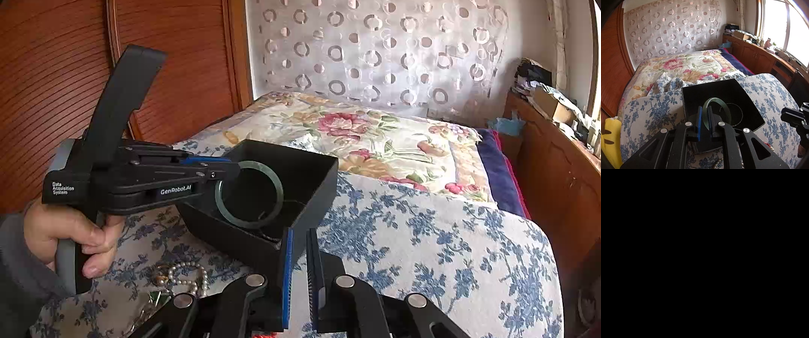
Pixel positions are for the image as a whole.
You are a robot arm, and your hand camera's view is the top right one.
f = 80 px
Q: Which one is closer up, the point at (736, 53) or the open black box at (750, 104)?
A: open black box at (750, 104)
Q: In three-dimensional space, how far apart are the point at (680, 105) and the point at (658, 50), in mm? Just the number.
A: 1918
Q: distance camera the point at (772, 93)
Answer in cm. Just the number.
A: 22.7
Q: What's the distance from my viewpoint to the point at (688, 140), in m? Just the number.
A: 0.066
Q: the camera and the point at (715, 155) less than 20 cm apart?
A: yes
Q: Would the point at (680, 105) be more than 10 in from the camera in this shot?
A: no
